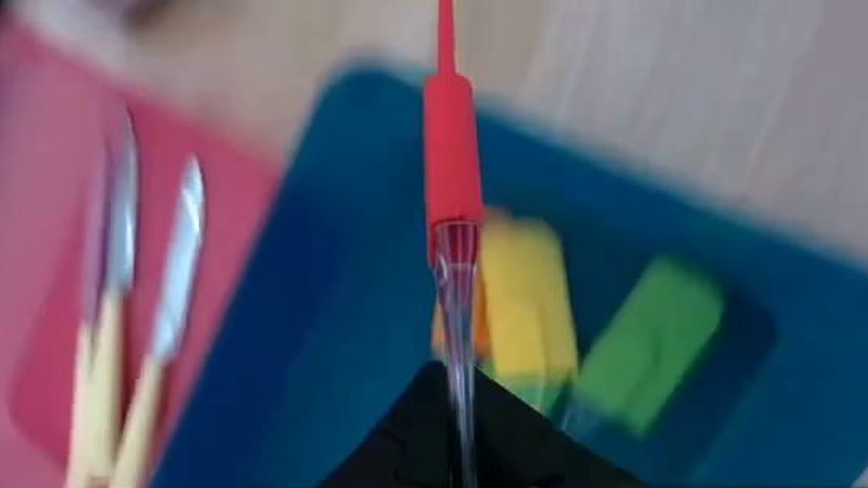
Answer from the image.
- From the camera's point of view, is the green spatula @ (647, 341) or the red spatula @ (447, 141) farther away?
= green spatula
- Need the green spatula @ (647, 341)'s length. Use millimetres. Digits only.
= 66
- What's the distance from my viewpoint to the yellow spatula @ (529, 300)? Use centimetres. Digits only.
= 18.8
